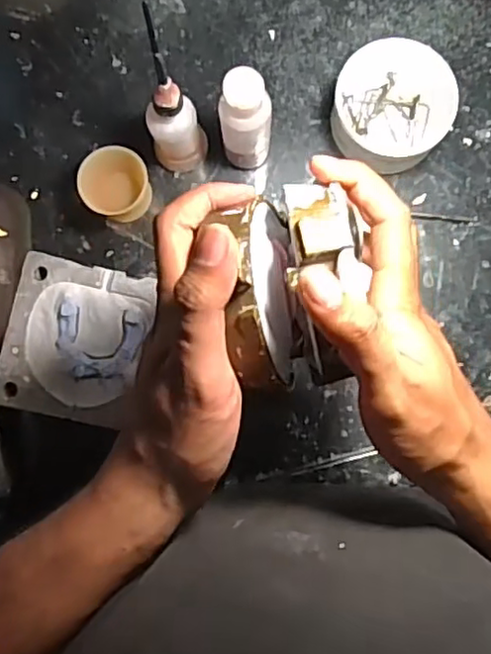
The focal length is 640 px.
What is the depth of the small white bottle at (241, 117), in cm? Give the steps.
Opposite edges: (244, 66), (244, 170)
Actual span ≈ 7.8 cm
Span in the image = 170 - 66 = 104 px
Distance from the camera = focal length × actual span / span in the image = 640 × 7.8 / 104 = 48.0 cm
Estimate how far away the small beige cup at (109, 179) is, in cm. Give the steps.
Opposite edges: (114, 145), (114, 222)
Actual span ≈ 6.2 cm
Span in the image = 222 - 145 = 77 px
Distance from the camera = focal length × actual span / span in the image = 640 × 6.2 / 77 = 51.5 cm
